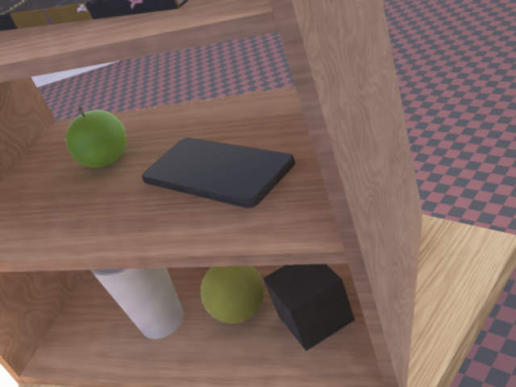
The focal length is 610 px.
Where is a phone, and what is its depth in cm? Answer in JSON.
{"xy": [219, 171], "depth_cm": 54.1}
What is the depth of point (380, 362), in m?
0.494
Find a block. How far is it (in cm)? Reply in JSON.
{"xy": [310, 301], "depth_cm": 56.5}
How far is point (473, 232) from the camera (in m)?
0.666
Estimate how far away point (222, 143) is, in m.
0.578
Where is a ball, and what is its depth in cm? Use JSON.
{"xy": [232, 293], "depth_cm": 60.8}
